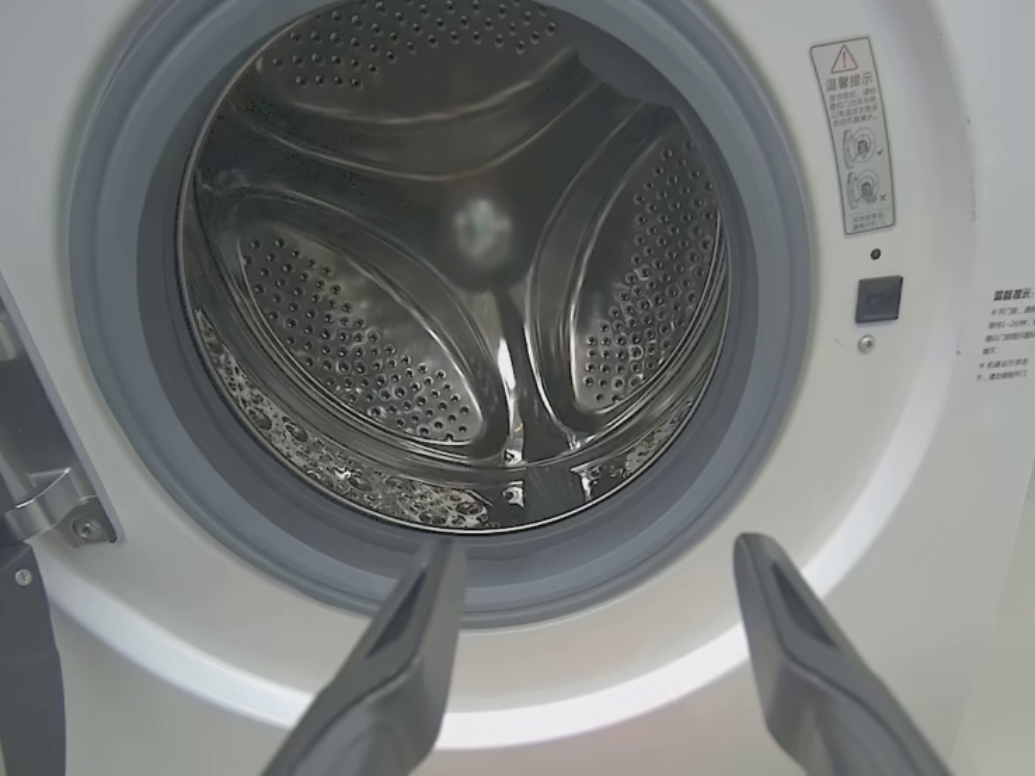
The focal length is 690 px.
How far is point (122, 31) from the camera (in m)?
0.243
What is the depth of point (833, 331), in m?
0.334
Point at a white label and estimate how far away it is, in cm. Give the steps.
Pixel: (840, 58)
Edge pixels: (840, 41), (876, 229)
Span in pixels = √((876 - 840)² + (229 - 41)²) = 191 px
True span ≈ 7.9 cm
Distance from the camera = focal length · true span / span in pixels = 690 · 7.9 / 191 = 28.5 cm
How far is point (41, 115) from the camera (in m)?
0.251
